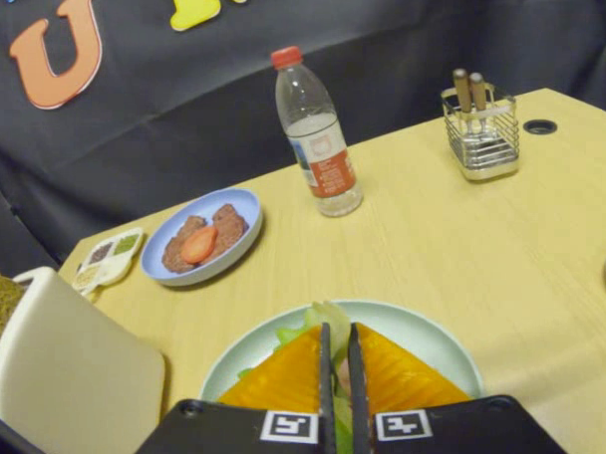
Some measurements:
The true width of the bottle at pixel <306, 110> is 6.1 cm.
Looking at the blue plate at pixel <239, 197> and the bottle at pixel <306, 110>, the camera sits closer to the bottle.
